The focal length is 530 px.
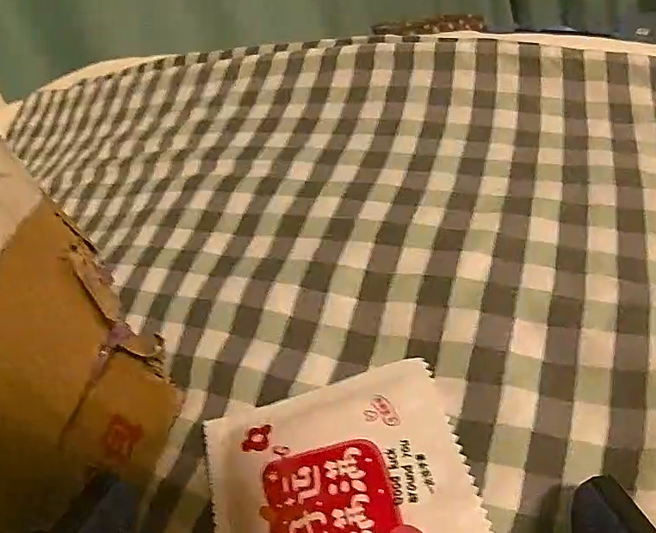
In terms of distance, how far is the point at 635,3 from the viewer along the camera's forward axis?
1324mm

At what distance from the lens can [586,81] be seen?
0.15 metres

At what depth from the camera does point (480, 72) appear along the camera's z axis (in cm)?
16.8

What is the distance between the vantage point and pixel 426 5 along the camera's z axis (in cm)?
129.6

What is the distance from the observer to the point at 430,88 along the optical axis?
171mm
